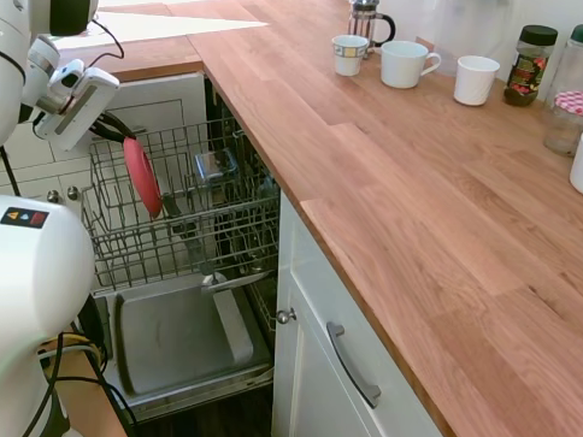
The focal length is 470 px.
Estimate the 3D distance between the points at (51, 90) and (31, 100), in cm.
9.9
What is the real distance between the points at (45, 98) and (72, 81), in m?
0.06
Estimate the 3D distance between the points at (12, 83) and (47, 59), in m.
0.08
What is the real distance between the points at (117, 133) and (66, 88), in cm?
15.4
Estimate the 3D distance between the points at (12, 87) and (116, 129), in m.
0.27
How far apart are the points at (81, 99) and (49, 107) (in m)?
0.07
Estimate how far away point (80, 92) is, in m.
0.97
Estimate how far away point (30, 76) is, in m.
0.83
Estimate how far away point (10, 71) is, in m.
0.81
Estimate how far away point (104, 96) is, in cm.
99.0
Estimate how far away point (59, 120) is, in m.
1.00
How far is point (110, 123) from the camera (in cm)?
103.4
